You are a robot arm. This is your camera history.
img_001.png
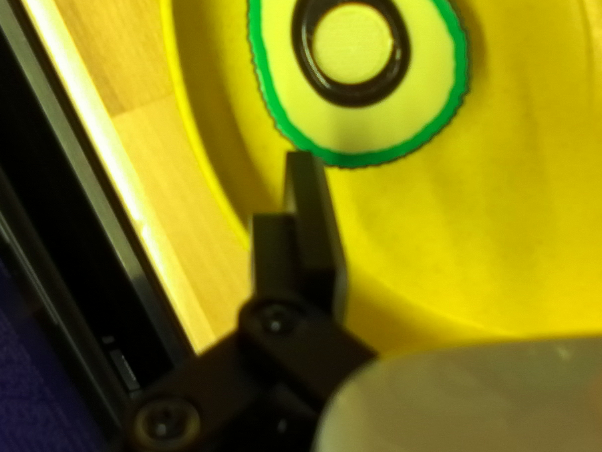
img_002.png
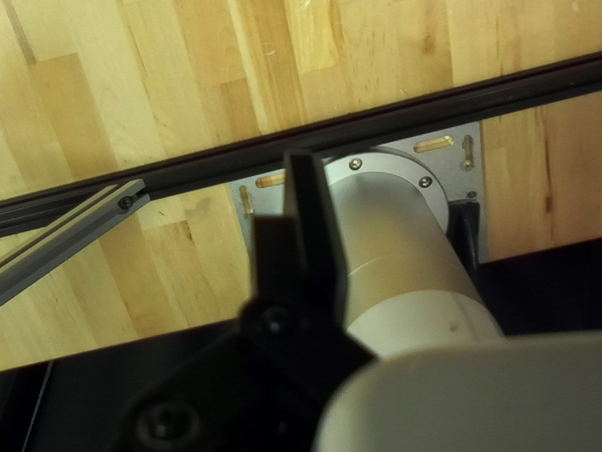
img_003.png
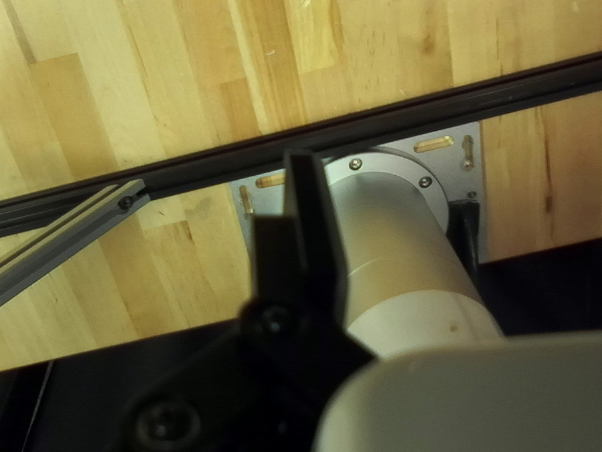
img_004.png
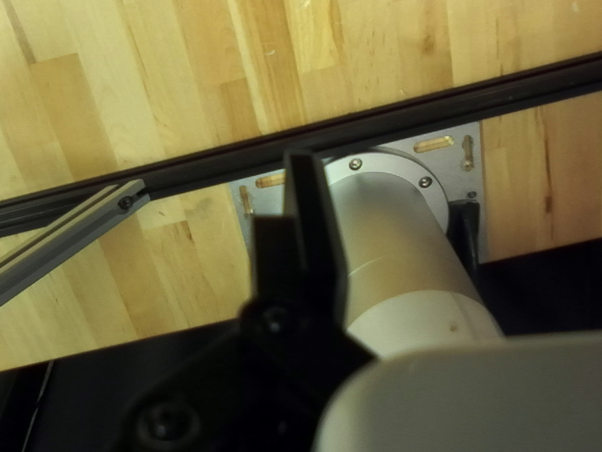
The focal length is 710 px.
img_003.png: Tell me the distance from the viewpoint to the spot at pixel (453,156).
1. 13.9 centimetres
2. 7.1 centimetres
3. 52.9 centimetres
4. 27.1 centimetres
3. 52.9 centimetres
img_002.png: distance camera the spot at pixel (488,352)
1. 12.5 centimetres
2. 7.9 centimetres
2. 7.9 centimetres
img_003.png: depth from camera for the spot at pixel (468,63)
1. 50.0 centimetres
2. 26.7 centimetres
1. 50.0 centimetres
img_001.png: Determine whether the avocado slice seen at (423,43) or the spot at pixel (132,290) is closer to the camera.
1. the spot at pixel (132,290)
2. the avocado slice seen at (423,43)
2. the avocado slice seen at (423,43)
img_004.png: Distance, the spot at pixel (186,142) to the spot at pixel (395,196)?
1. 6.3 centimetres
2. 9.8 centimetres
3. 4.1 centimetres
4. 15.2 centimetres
4. 15.2 centimetres
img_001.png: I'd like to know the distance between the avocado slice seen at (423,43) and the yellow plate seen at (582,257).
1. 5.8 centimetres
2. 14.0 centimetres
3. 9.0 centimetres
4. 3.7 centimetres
3. 9.0 centimetres
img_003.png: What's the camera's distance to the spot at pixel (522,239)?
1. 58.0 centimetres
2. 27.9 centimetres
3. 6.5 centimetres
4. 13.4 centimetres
1. 58.0 centimetres
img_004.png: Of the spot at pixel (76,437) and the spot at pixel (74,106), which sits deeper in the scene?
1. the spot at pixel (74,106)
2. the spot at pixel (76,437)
2. the spot at pixel (76,437)
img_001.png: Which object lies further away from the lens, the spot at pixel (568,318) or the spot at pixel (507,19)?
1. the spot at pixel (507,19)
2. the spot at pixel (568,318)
2. the spot at pixel (568,318)
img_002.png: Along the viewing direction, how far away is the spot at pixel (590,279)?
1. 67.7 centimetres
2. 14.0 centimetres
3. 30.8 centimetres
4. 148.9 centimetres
1. 67.7 centimetres
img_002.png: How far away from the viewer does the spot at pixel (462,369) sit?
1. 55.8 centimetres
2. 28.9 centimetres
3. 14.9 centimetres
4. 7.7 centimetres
4. 7.7 centimetres
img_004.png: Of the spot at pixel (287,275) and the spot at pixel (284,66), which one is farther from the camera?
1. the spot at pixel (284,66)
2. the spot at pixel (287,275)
1. the spot at pixel (284,66)
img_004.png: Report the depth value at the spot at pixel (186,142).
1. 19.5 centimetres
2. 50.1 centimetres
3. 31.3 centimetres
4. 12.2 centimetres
2. 50.1 centimetres
